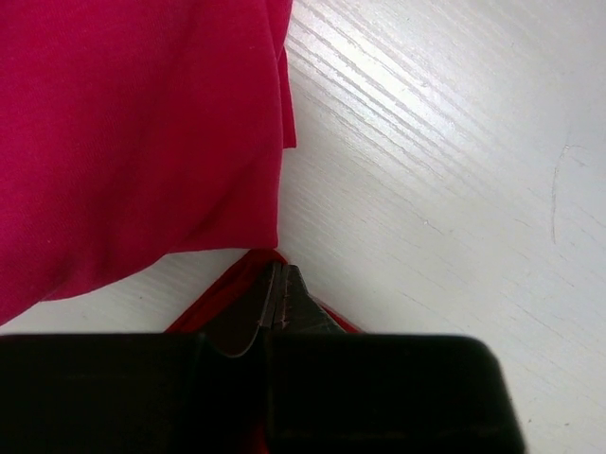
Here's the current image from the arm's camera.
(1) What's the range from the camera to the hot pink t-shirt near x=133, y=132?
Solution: The camera is 9.8 centimeters from the hot pink t-shirt near x=133, y=132.
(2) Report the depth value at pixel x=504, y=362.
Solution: Roughly 17.3 centimeters.
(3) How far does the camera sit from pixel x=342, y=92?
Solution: 13.2 centimeters or so.
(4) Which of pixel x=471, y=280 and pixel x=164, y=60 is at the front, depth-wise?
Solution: It's pixel x=164, y=60.
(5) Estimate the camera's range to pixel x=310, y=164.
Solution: That's 14.1 centimeters.
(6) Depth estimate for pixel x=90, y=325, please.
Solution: Its depth is about 16.1 centimeters.
